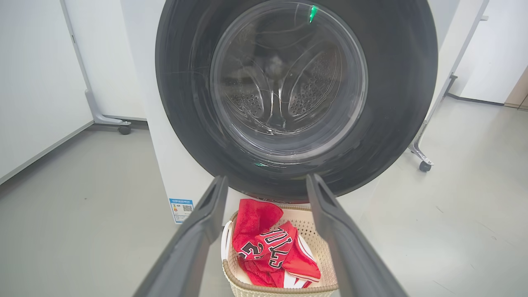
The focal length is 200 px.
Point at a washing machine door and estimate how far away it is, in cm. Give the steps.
Location: (396, 82)
Endpoints: (161, 101), (430, 101)
Size in the image = 430 - 161 = 269 px
Actual size: about 46.3 cm
Distance = focal length * actual size / size in the image = 200 * 46.3 / 269 = 34.4 cm
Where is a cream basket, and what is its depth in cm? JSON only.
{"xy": [307, 223], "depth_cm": 57.5}
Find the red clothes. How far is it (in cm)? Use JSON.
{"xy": [267, 251], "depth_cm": 46.8}
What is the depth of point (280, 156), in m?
0.47
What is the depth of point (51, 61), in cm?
74.7
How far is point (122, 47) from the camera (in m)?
0.88
